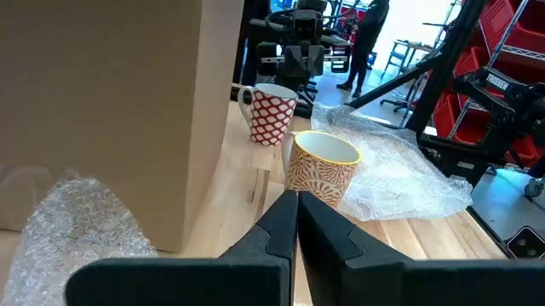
**Measured from the gripper fingertips, where does the mug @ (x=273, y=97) sit? Use mm and the camera axes x right, y up, z backward, and give x, y, z.**
(-12, 121, -368)

